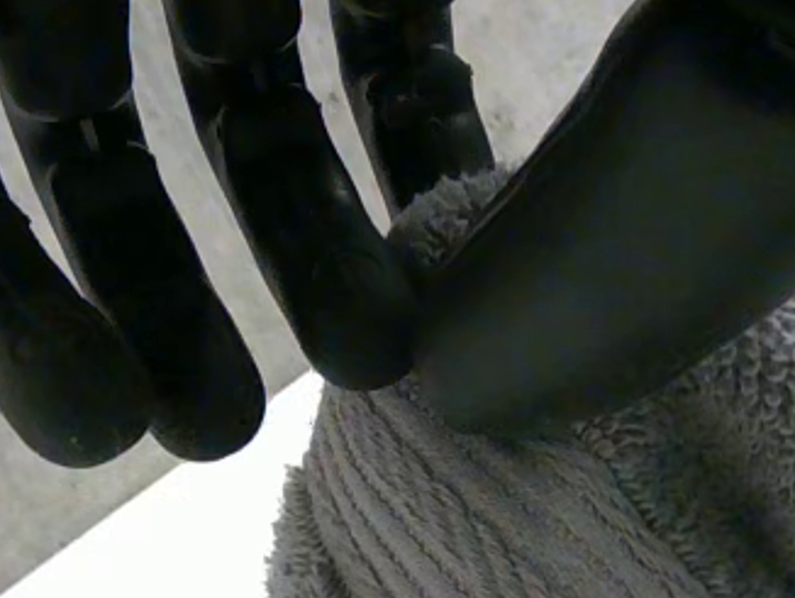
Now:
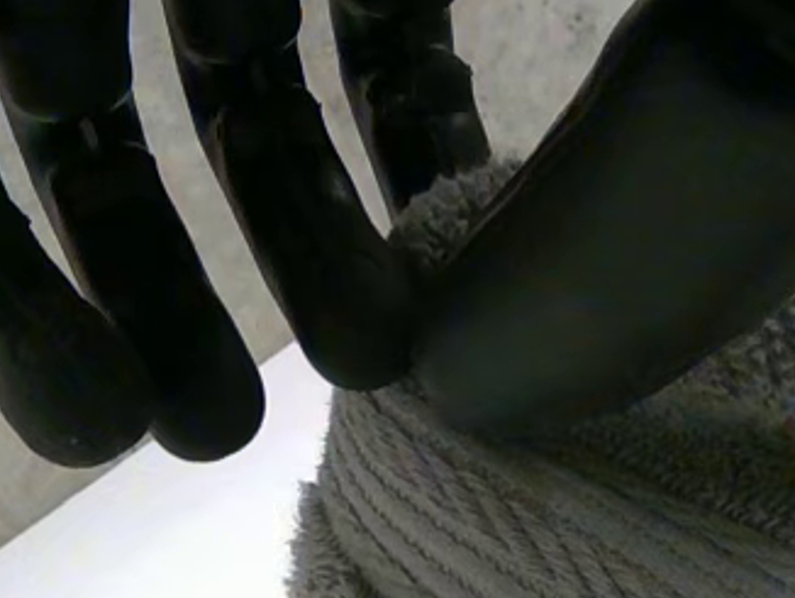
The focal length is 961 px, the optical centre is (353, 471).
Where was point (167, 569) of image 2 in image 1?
out of view
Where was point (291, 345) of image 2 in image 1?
hidden
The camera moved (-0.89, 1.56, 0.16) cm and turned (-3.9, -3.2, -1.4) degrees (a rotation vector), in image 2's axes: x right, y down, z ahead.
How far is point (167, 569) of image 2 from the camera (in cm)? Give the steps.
In image 1: out of view, so can't triangulate
Estimated depth ≈ 46.4 cm
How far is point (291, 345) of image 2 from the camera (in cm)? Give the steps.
In image 1: hidden, so can't triangulate
Estimated depth ≈ 66.9 cm
